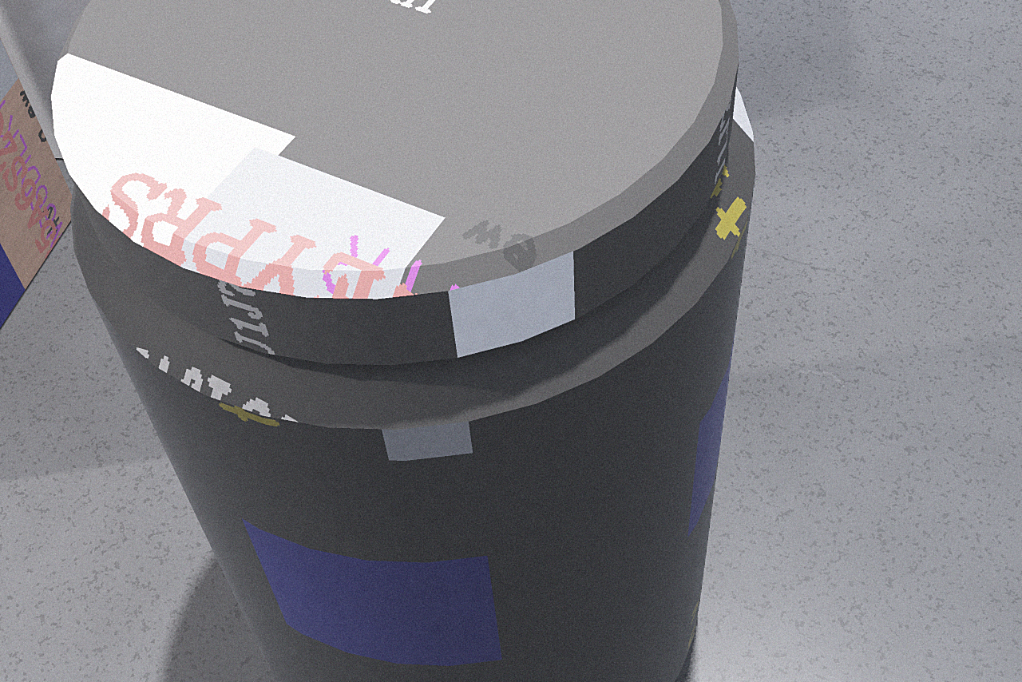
The distance of the surface at (580, 309) from the surface at (229, 98) is about 1.9 in.
From the viewpoint of this photo, the surface at (301, 520) is 6.3 in away.
The distance from the camera to the surface at (229, 98) comes out to 5.8 in.
The distance between the lens and the surface at (731, 241) is 6.1 in.
In the depth comparison of the surface at (736, 105) and the surface at (431, 320), the closer one is the surface at (431, 320).
The camera sees the surface at (736, 351) at a depth of 11.8 in.
From where the picture was taken, the surface at (580, 309) is about 5.5 in away.
